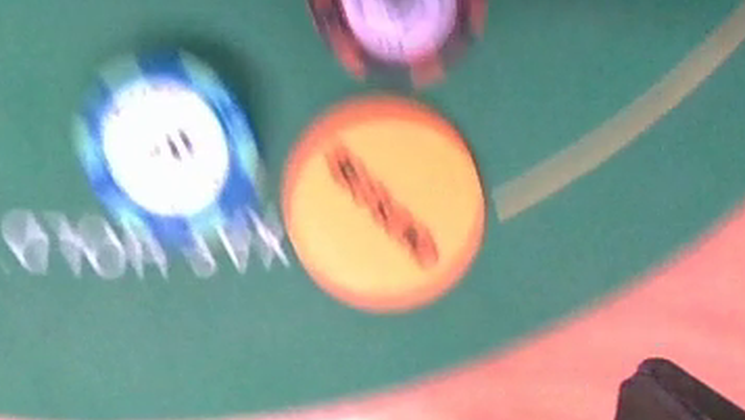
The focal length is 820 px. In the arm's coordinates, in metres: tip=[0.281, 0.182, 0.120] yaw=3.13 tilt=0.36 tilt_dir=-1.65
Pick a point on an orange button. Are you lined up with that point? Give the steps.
Orange button: at (382, 191)
Where the gripper would land: (289, 209)
Error right in the picture ≈ 0.023 m
Error up in the picture ≈ 0.005 m
Picture right, in the arm's axes = (cos(yaw), sin(yaw)) = (cos(3.13), sin(3.13)) = (-1.000, 0.012)
Picture up, in the arm's axes = (-sin(yaw), cos(yaw)) = (-0.012, -1.000)
Move = error right × picture right + error up × picture up = 0.023 × (-1.000, 0.012) + 0.005 × (-0.012, -1.000) = (-0.023, -0.005) m
New position = tip + move = (0.281, 0.182) + (-0.023, -0.005) = (0.258, 0.177) m
Length of the move = √((-0.023)² + (-0.005)²) = 0.024 m
Lined up (within 0.02 m)? 0.024 ≥ 0.02, so no
